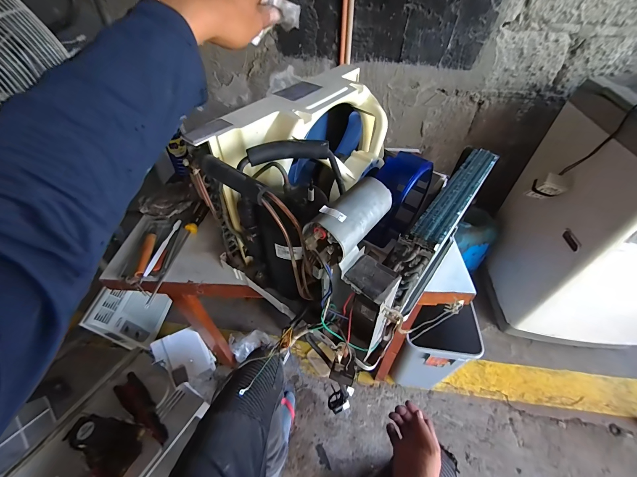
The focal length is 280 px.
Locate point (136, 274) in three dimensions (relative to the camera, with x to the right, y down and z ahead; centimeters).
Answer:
(-37.1, 7.3, 56.3)

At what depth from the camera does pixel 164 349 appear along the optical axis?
0.86 m

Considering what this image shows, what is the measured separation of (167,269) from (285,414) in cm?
74.1

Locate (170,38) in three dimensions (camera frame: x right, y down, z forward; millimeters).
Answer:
(-130, -176, 242)

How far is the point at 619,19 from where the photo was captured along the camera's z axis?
893 mm

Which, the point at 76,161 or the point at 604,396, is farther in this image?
the point at 604,396

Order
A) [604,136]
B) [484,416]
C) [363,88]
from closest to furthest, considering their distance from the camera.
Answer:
[363,88] → [604,136] → [484,416]

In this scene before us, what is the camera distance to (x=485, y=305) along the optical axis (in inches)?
52.78

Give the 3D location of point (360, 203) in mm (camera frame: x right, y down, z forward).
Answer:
(46, -39, 305)

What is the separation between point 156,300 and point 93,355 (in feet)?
1.19

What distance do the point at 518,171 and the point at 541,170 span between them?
22.8cm

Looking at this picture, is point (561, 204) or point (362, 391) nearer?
point (561, 204)

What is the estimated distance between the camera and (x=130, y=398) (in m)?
0.83

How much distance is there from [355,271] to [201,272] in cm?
39.8

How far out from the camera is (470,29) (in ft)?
3.19

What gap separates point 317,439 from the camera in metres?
0.99

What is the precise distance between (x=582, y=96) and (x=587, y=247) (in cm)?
49.4

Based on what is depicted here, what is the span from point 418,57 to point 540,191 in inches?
26.19

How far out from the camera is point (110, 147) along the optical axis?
0.23 m

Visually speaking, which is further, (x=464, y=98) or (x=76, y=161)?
(x=464, y=98)

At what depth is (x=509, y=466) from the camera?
0.94 m

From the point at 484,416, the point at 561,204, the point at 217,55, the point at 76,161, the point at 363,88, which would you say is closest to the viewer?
the point at 76,161

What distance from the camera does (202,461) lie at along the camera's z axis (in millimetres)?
512
